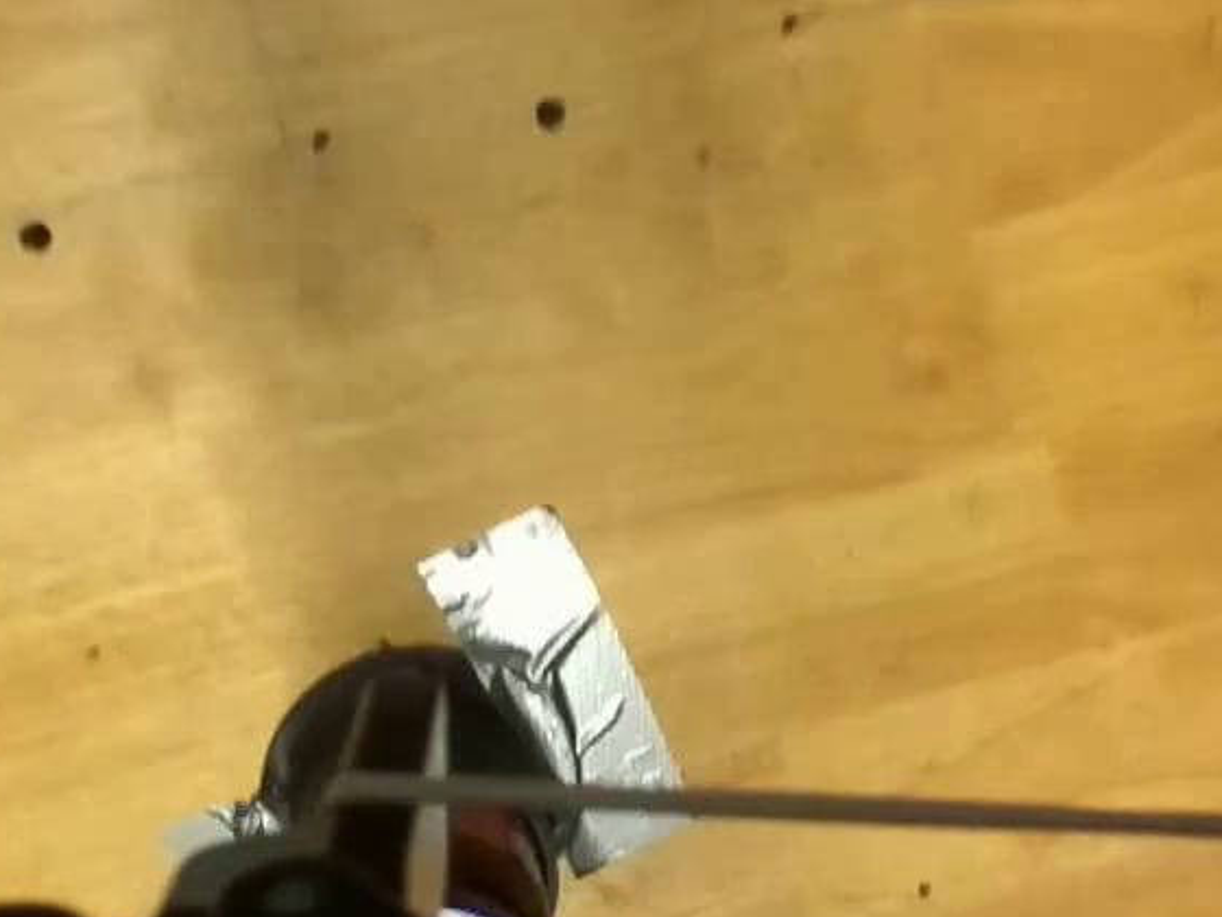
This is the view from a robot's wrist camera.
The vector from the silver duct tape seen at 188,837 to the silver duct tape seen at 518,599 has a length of 13.8cm.
